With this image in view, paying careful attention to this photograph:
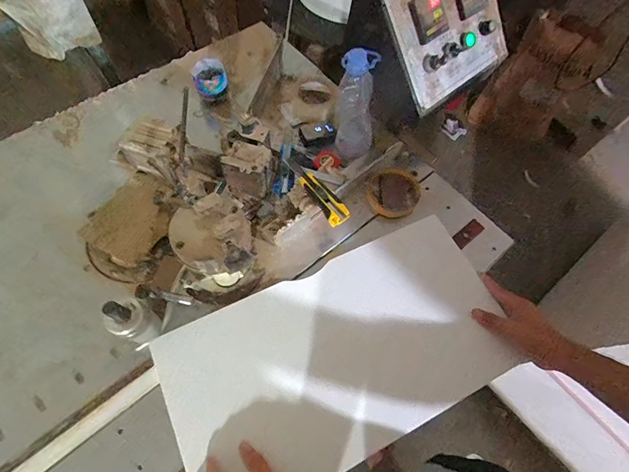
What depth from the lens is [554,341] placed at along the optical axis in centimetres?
56.4

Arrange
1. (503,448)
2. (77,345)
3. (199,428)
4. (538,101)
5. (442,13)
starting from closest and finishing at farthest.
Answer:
(199,428)
(77,345)
(442,13)
(503,448)
(538,101)

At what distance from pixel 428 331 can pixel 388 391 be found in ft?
0.404

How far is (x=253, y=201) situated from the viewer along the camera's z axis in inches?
28.02

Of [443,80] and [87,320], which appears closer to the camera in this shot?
[87,320]

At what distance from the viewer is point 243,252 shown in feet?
1.603

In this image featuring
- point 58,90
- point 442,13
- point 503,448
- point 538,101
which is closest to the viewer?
point 442,13

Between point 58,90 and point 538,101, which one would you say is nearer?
point 538,101

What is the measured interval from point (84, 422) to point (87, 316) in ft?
0.551

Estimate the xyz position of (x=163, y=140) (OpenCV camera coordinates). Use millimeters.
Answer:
(-292, -185, 687)

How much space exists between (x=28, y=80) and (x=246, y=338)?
2.235 m

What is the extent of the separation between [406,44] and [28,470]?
0.881 metres

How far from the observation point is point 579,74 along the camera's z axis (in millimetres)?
1544

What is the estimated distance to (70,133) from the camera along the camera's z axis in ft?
2.551

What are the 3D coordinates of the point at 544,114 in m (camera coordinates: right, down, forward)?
(1.194, -0.629, 1.846)

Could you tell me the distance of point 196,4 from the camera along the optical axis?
175.0cm

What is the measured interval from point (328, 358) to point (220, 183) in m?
0.396

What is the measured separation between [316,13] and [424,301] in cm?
91.0

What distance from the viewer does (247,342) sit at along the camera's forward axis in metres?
0.559

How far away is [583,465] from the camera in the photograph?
41.52 inches

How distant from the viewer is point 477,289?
649 mm

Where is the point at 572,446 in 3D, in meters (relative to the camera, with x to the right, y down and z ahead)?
(0.752, 0.613, 1.036)

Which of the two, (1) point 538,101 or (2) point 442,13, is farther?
(1) point 538,101
